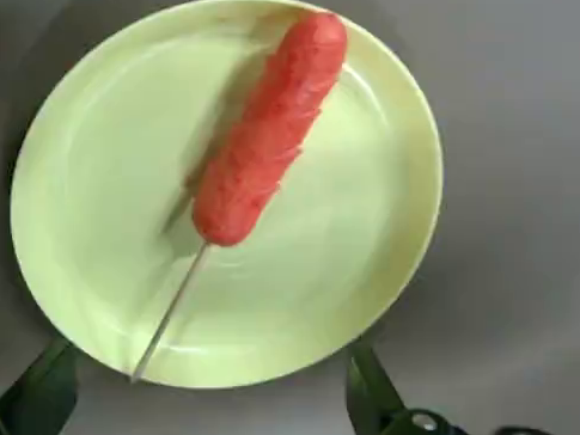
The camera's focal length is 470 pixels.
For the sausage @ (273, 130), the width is 2.4 centimetres.
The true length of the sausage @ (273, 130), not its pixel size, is 9.5 centimetres.
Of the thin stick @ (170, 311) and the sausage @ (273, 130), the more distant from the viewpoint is the thin stick.
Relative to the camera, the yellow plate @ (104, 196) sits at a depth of 19.3 centimetres.
